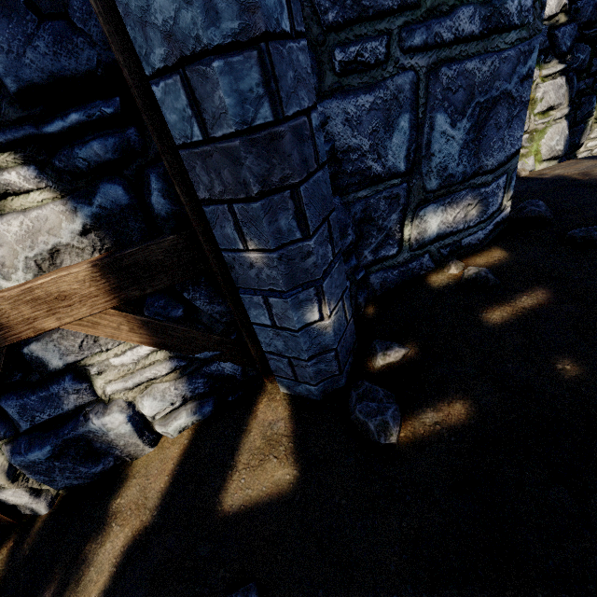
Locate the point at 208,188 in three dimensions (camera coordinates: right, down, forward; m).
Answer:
(-0.40, -0.49, 1.33)

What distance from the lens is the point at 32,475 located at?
2.07 metres

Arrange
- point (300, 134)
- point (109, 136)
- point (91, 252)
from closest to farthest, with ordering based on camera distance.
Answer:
point (300, 134)
point (109, 136)
point (91, 252)

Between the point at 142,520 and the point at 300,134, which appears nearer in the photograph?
the point at 300,134

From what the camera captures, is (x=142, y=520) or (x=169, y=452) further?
(x=169, y=452)

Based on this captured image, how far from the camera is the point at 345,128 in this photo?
1.80 metres

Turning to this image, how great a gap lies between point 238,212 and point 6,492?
265 centimetres

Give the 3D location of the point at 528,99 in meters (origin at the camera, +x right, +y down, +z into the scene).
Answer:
(1.77, -1.53, 2.29)

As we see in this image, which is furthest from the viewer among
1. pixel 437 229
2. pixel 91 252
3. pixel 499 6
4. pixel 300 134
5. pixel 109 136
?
pixel 437 229

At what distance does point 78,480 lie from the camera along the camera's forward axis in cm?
218

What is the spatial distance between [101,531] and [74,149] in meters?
2.33

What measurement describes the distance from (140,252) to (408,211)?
1828 mm

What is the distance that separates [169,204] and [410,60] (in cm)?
161

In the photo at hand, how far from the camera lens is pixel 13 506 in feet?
7.37

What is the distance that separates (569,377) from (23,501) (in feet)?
11.9

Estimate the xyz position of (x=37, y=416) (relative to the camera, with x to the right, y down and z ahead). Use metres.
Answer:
(-1.68, 0.76, 1.92)

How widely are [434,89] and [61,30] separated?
1928mm

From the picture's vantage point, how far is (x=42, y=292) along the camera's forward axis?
1.55 m

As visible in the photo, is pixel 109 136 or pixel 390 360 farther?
pixel 390 360

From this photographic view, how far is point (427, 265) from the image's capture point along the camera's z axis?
2.56 m

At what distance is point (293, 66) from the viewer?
3.81 ft

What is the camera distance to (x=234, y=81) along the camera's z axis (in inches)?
41.2

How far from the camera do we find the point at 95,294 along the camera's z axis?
1.64 meters
